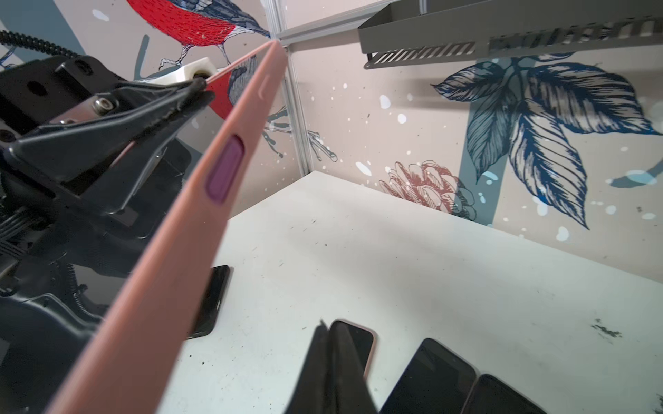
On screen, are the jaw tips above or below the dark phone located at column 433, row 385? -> Above.
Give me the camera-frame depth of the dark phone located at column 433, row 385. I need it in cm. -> ~29.8 cm.
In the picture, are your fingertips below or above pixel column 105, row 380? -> Above.
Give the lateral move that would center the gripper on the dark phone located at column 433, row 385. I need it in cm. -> Right: 13.5 cm.
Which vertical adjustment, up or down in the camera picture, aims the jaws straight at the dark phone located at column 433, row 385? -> Down.
